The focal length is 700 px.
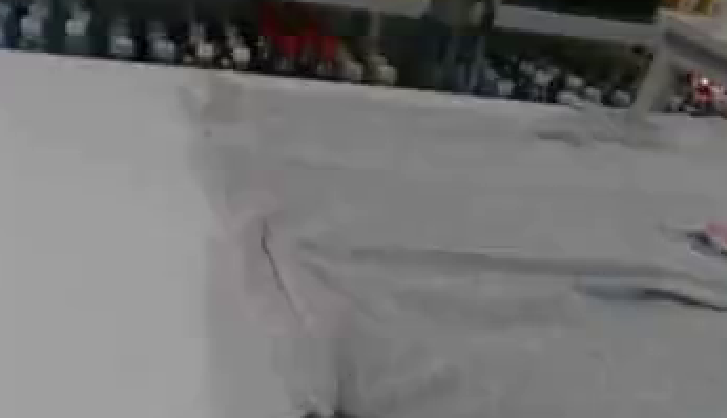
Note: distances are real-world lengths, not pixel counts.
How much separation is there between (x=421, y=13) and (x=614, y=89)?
530mm

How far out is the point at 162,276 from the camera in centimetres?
28.4

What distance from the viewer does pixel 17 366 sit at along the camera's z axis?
0.220 metres

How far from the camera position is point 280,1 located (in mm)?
1438

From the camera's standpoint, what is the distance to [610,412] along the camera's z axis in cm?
26.4

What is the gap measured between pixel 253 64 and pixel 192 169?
967 millimetres

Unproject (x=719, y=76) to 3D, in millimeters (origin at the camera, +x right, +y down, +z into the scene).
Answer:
(587, -217, 1244)

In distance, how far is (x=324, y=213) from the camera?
362 mm

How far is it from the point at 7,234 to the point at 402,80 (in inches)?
47.53

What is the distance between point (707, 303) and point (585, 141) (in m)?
0.222

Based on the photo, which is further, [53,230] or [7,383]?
[53,230]

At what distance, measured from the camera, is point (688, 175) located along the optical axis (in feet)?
1.798

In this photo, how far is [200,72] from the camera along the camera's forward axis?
507mm

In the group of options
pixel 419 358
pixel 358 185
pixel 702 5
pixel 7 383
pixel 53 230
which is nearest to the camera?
pixel 7 383

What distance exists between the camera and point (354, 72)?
1365 mm

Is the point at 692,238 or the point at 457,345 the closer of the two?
the point at 457,345

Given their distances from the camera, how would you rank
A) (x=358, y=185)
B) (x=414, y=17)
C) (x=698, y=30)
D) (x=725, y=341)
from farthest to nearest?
(x=414, y=17) → (x=698, y=30) → (x=358, y=185) → (x=725, y=341)

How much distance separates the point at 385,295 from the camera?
0.303 meters

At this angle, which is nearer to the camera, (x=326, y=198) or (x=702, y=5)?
(x=326, y=198)

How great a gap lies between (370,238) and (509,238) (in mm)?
84

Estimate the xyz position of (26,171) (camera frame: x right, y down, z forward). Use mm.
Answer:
(-170, -20, 334)

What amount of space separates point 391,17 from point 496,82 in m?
0.259

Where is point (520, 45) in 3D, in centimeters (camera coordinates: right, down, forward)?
(35.1, -37.2, 166.9)
